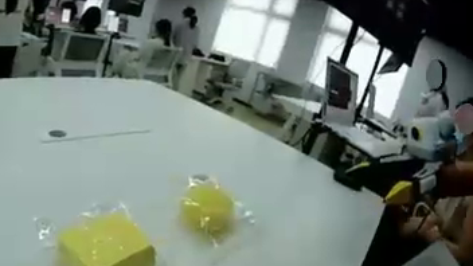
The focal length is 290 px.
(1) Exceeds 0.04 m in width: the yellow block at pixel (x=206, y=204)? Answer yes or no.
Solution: yes
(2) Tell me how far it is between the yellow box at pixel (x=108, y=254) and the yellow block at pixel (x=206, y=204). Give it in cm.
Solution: approximately 17.0 cm
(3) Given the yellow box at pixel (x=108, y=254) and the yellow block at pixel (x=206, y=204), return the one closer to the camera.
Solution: the yellow box
